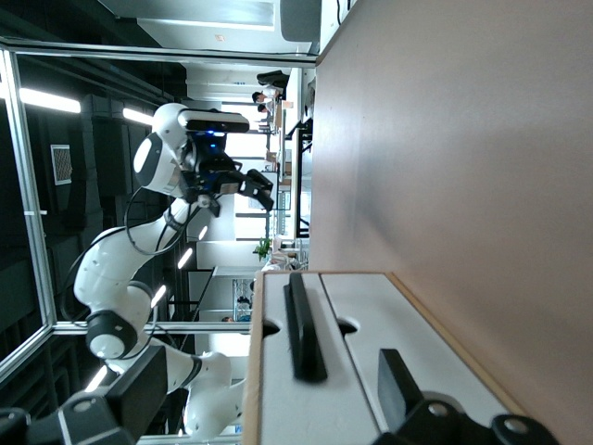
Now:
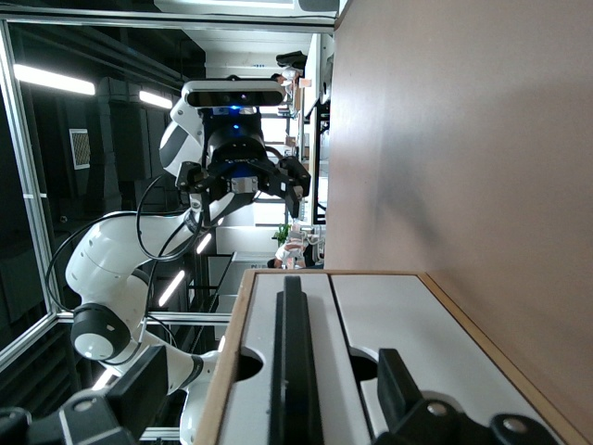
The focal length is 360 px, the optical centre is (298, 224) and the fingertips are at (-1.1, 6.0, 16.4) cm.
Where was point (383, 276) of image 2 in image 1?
[359, 275]
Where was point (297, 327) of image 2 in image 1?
[304, 304]
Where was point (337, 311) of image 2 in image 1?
[327, 297]
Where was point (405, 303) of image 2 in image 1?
[375, 292]
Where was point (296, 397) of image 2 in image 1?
[309, 333]
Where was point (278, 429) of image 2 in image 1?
[298, 354]
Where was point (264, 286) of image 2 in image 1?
[272, 282]
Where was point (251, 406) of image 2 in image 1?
[277, 351]
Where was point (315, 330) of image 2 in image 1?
[313, 308]
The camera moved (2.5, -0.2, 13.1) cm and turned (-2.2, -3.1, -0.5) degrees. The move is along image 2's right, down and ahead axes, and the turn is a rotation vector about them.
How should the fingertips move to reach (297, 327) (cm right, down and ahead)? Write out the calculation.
Same point in image 1: (304, 304)
Lens distortion: small
With the camera's turn undone = (304, 304) rotated by (2.2, 3.1, 0.5) degrees = (323, 290)
Shift in y = 290 − 327 = -37 px
Pixels from centre = 290 − 224 = 66 px
Depth = (focal length × move down − pixels from centre × move ahead) / shift = (360 × (-0.2) − 66 × 13.1) / (-37) = (-72 − 864.6) / (-37) = -936.6 / (-37) = 25.3 cm
Right of the camera = (x − centre x) × depth / focal length = (297 − 298) × 25.3 / 360 = -0.1 cm
Down from the camera = (y − centre y) × depth / focal length = (327 − 224) × 25.3 / 360 = 7.2 cm
From the fingertips = (right, down, depth) − fingertips = (-0.1, 7.2, 25.3) − (-1.1, 6.0, 16.4) = (1.0, 1.2, 8.9) cm
Would the fingertips close on that exact spot? no
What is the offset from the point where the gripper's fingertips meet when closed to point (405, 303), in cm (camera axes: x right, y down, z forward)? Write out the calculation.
Same point in image 1: (375, 292)
Lens distortion: small
With the camera's turn undone = (375, 292) rotated by (2.2, 3.1, 0.5) degrees = (395, 279)
Shift in y = 279 − 303 = -24 px
Pixels from centre = 279 − 224 = 55 px
Depth = (focal length × move down − pixels from centre × move ahead) / shift = (360 × (-0.2) − 55 × 13.1) / (-24) = (-72 − 720.5) / (-24) = -792.5 / (-24) = 33.0 cm
Right of the camera = (x − centre x) × depth / focal length = (405 − 298) × 33.0 / 360 = 9.8 cm
Down from the camera = (y − centre y) × depth / focal length = (303 − 224) × 33.0 / 360 = 7.2 cm
From the fingertips = (right, down, depth) − fingertips = (9.8, 7.2, 33.0) − (-1.1, 6.0, 16.4) = (10.9, 1.2, 16.6) cm
Would the fingertips close on that exact spot? no
